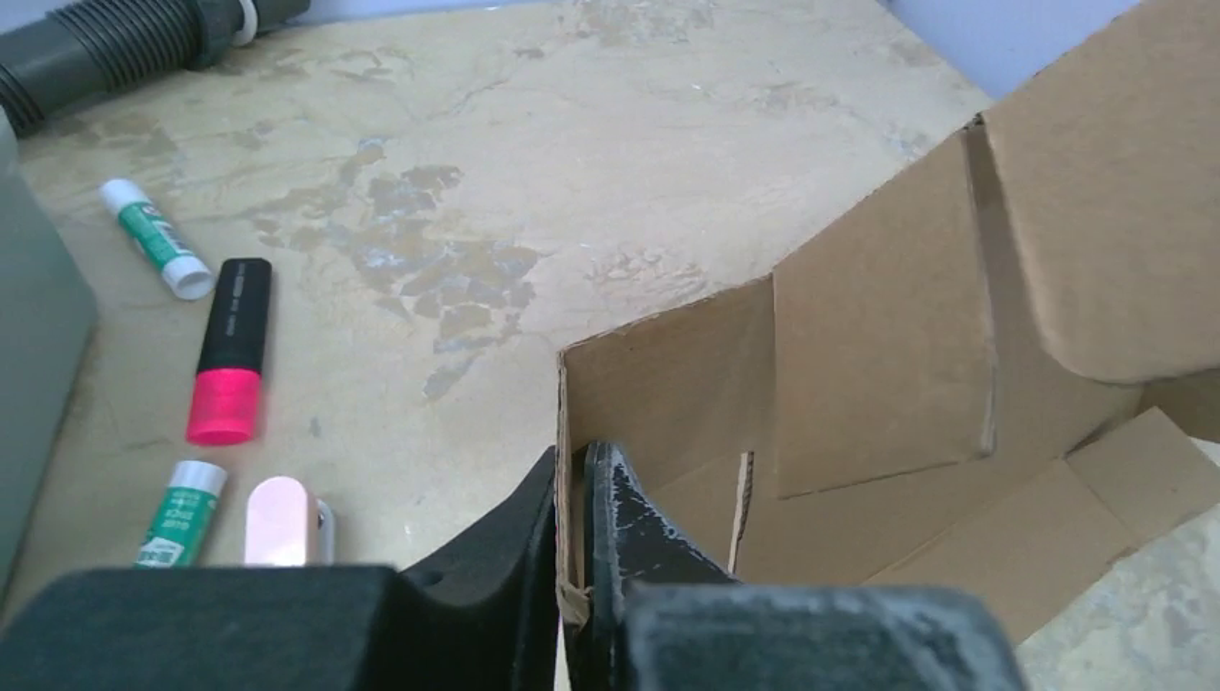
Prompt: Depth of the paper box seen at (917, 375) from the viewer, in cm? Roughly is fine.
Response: 12

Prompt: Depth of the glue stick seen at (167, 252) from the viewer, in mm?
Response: 314

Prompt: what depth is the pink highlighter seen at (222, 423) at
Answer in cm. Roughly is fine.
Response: 27

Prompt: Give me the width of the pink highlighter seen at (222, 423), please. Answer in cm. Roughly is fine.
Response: 3

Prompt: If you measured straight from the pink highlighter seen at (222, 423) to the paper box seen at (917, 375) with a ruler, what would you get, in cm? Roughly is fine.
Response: 28

